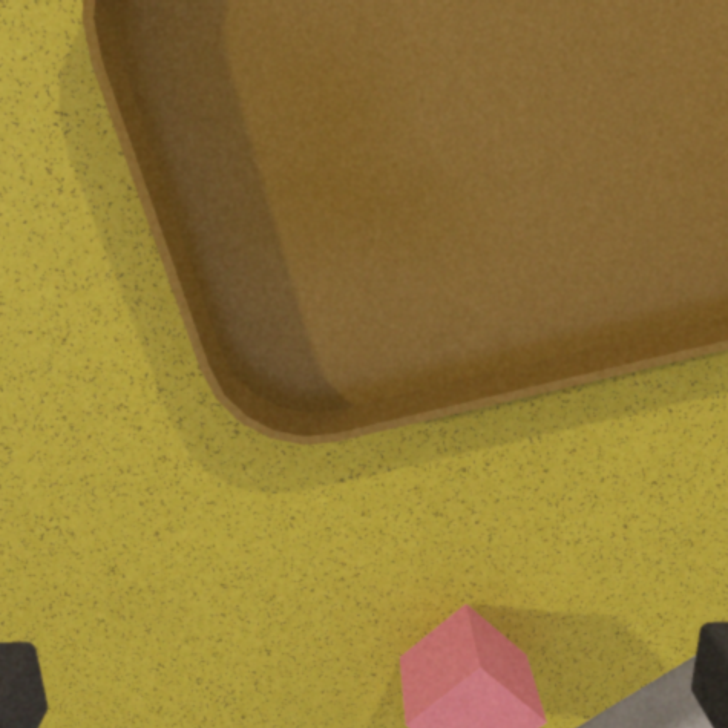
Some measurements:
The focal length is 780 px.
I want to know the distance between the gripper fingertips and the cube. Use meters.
0.182 metres
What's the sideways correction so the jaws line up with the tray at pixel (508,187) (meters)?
Right by 0.046 metres
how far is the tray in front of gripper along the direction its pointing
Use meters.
0.160 metres
